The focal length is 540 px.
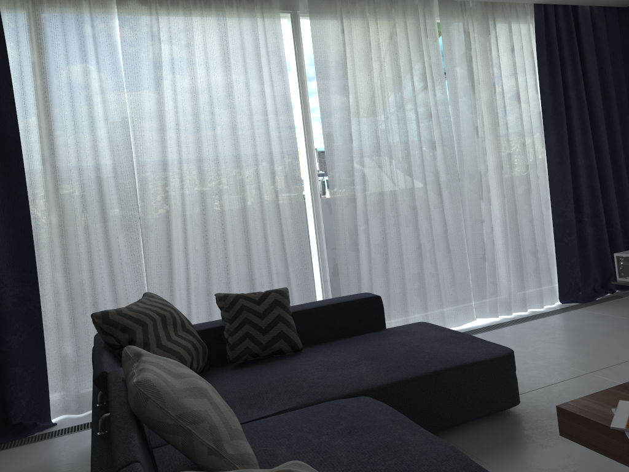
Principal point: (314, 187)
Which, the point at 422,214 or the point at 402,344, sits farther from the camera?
the point at 422,214

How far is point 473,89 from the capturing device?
4.29m

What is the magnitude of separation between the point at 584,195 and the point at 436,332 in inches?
97.2

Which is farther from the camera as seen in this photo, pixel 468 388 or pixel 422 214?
pixel 422 214

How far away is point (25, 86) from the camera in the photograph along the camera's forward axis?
126 inches

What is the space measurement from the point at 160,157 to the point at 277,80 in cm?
99

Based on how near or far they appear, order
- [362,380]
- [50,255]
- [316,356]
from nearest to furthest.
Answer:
[362,380], [316,356], [50,255]

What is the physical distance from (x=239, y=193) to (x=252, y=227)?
0.84 feet

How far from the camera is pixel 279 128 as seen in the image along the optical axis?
3761 mm

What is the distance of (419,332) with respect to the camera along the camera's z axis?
303 centimetres

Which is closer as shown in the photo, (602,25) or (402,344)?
(402,344)

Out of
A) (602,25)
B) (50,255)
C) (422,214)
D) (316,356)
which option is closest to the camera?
(316,356)

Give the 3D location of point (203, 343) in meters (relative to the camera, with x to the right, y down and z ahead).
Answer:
(-0.55, 0.78, 2.71)

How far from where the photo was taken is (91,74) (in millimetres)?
3357

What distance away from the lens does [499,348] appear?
8.68 feet

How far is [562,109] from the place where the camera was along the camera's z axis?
15.2 feet

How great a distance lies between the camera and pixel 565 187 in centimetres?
462

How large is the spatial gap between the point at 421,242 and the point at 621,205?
216cm

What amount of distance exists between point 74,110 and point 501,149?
3.17m

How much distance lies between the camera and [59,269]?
3.22m

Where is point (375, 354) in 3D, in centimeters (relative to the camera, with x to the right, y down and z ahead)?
(29, 81, 264)

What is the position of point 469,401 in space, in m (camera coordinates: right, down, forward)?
(0.70, 0.97, 2.46)

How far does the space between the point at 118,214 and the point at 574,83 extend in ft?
12.9
